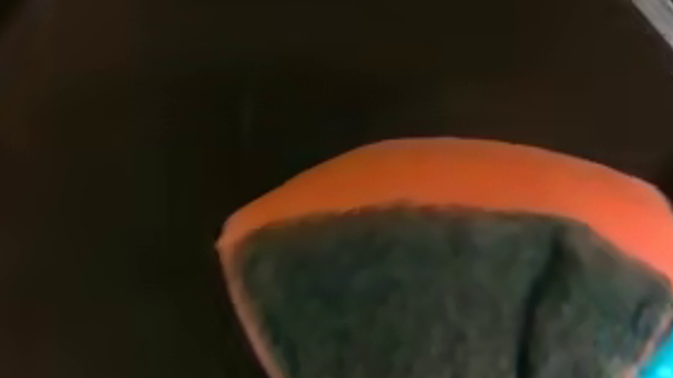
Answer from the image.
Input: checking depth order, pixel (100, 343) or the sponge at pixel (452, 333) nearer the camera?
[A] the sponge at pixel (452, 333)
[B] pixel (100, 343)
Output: A
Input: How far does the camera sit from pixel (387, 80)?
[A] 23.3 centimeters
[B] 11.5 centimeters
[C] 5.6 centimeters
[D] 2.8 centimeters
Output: A
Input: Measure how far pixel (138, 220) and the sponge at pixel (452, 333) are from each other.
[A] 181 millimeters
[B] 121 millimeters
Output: A
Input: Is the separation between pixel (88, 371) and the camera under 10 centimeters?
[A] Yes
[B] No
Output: B
